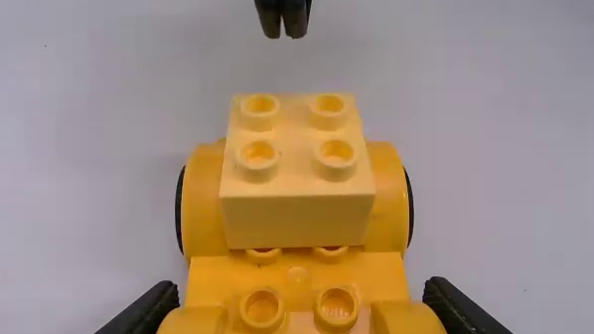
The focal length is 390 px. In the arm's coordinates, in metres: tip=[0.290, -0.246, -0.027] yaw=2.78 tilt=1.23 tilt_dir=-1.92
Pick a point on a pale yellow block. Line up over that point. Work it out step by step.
Pale yellow block: at (299, 219)
Spot straight below the gripper: (304, 301)
Error right in the image ≈ -0.001 m
Error up in the image ≈ 0.008 m
Image right, in the arm's axes = (cos(yaw), sin(yaw)) = (cos(2.78), sin(2.78)) = (-0.935, 0.354)
Image up, in the arm's axes = (-sin(yaw), cos(yaw)) = (-0.354, -0.935)
Move = error right × image right + error up × image up = -0.001 × (-0.935, 0.354) + 0.008 × (-0.354, -0.935) = (-0.002, -0.008) m
Goal = tip + move = (0.290, -0.246) + (-0.002, -0.008) = (0.288, -0.254) m
Distance to move = √((-0.002)² + (-0.008)²) = 0.008 m
Already lined up (within 0.02 m)? 0.008 < 0.02, so yes
